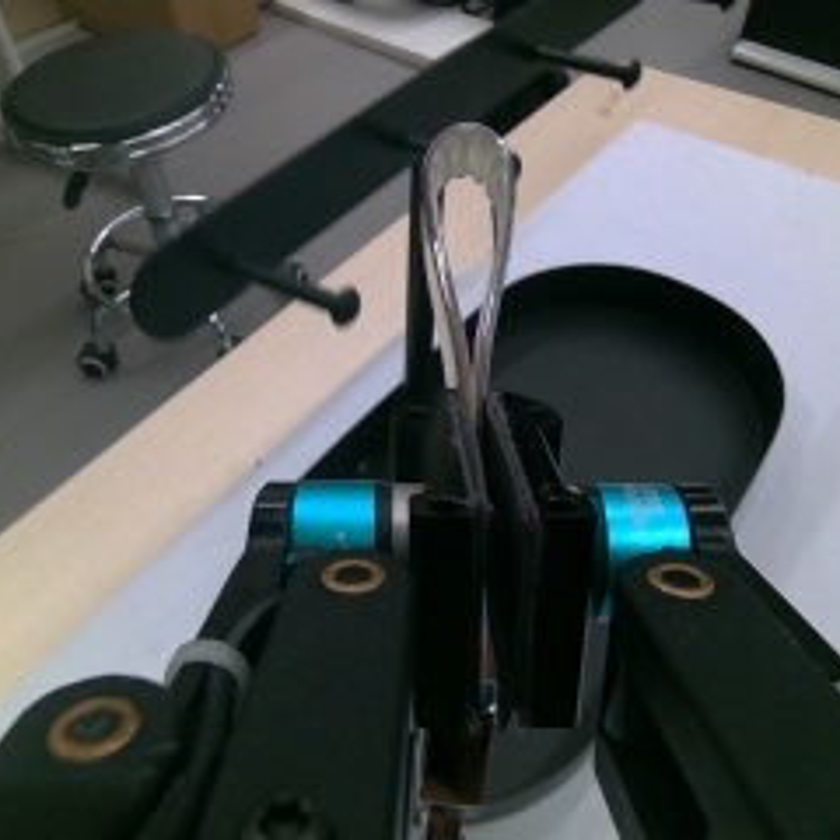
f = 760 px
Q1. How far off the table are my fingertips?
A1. 211 mm

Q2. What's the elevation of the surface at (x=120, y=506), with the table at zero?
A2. 0 mm

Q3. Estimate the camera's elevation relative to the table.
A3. 300 mm

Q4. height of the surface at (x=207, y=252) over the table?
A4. 196 mm

